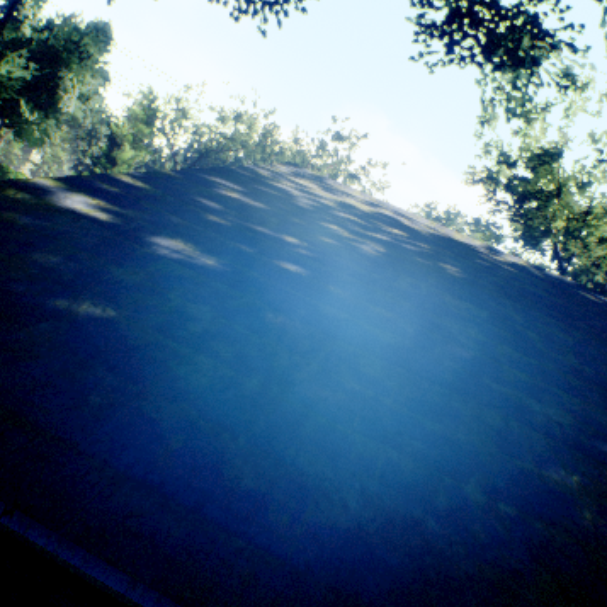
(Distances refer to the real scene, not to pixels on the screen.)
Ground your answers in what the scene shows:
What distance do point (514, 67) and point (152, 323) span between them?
25488 mm

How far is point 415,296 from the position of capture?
13.0 feet

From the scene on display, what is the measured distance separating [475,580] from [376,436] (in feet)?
1.99

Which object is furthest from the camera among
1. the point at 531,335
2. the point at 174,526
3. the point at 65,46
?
the point at 65,46

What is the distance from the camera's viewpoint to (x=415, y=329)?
10.9 ft

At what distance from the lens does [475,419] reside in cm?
252

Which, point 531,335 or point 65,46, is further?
point 65,46

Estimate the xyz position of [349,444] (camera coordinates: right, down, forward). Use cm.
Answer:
(17, 49, 199)

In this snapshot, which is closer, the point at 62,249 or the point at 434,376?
the point at 62,249

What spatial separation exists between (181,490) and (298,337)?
1.19 meters

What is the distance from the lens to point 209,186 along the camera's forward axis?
4.80 metres

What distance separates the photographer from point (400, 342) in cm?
304

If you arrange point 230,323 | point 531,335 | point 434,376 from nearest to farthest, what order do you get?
point 230,323, point 434,376, point 531,335

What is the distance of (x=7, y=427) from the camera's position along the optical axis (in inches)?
60.1

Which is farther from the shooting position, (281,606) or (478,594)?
(478,594)

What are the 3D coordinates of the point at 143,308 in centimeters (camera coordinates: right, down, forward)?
(-67, 1, 236)

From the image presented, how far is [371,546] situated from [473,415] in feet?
3.72

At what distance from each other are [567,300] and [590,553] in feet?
14.9

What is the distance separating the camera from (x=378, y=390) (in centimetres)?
244

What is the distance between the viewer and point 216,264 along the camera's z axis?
123 inches

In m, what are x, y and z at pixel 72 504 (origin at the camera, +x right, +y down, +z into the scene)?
(-0.54, 0.47, 1.38)

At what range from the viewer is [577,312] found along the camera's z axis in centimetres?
552

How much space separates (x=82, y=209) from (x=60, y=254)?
2.29ft
